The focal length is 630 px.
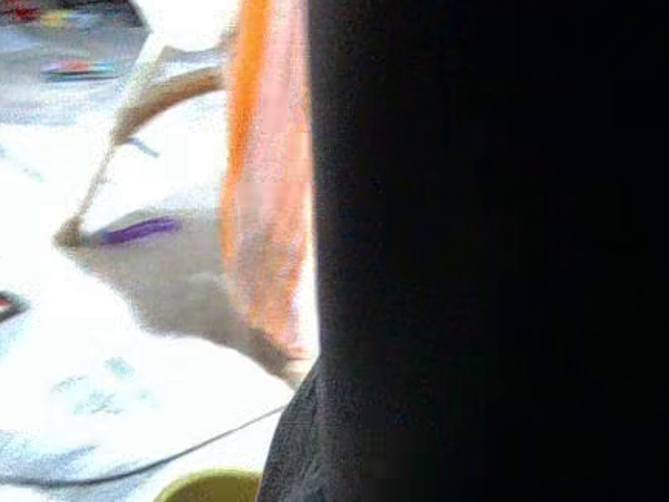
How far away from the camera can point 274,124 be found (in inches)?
37.48

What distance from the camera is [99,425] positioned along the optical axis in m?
1.001

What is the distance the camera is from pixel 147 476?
0.938m

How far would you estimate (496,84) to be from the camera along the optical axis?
53 mm

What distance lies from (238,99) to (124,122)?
304mm

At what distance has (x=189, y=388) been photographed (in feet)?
3.524

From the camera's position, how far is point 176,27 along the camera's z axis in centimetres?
99.8

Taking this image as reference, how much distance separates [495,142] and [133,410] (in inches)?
41.88

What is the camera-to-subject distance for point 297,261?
101.4 centimetres

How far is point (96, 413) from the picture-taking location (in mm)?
1019

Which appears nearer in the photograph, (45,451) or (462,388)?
(462,388)

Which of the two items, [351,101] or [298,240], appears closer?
[351,101]

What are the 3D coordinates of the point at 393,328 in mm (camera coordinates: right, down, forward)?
(6, 8, 62)

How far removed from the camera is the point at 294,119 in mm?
938

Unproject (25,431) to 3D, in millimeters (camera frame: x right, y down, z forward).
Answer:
(-461, 271, 981)

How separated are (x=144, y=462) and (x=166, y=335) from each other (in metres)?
0.267

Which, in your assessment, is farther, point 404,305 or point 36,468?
point 36,468

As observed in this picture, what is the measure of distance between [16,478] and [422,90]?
1.035 m

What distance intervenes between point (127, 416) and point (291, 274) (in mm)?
339

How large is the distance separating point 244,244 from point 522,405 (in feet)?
3.297

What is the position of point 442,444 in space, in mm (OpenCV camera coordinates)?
(11, 20, 63)
